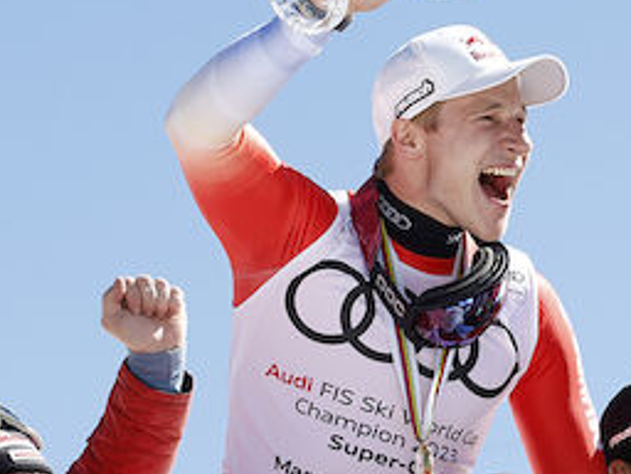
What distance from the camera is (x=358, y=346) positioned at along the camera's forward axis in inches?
293

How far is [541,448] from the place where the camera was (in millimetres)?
7881

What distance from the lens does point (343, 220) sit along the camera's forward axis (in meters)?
7.55

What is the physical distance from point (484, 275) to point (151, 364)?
1326 millimetres

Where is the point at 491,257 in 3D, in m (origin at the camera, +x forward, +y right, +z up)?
(7.55, 0.63, -0.07)

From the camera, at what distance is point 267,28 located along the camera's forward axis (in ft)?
23.0

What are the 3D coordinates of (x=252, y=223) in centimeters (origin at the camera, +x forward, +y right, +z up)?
(735, -22, 5)

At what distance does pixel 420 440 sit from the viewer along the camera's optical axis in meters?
7.47

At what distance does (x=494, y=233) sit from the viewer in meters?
7.50

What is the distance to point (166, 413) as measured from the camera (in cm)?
801

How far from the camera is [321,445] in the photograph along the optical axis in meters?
7.45

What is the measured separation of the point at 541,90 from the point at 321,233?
101 cm

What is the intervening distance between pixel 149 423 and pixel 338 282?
106 centimetres

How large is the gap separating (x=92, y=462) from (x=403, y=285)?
151 centimetres

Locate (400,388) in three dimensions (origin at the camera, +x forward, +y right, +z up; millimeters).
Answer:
(7479, 299, -534)

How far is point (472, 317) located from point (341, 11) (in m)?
1.20

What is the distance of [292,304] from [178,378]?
827 mm

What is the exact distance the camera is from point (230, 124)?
7056mm
